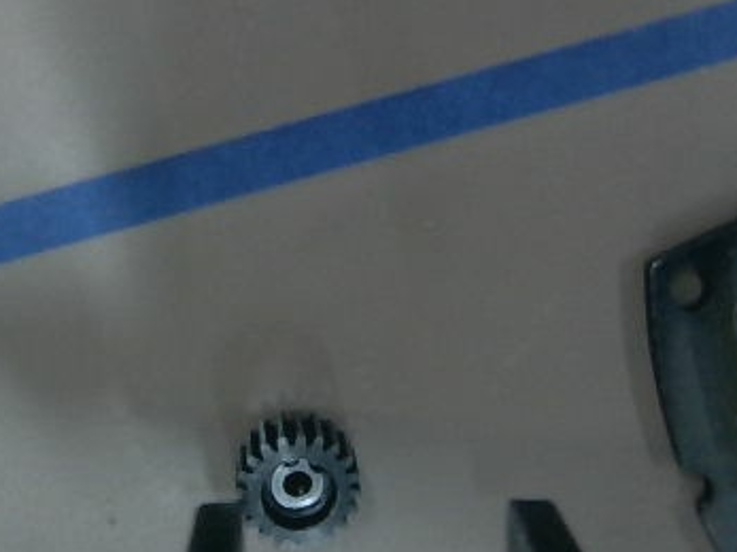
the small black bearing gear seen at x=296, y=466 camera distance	17.2 cm.
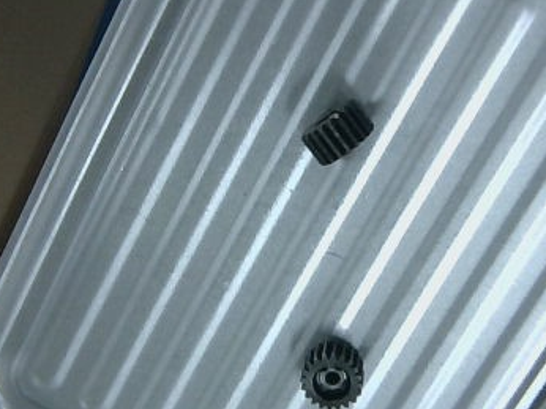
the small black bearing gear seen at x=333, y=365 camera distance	24.7 cm.
